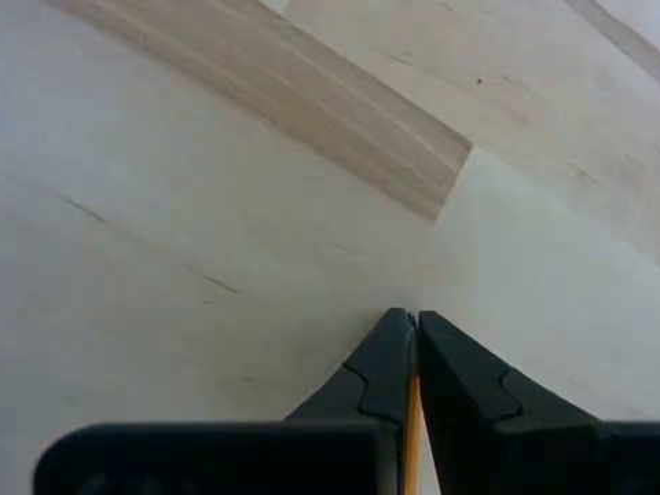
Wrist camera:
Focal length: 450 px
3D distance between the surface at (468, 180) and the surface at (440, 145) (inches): 0.4
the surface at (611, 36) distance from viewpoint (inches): 3.8
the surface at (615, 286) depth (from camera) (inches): 4.1
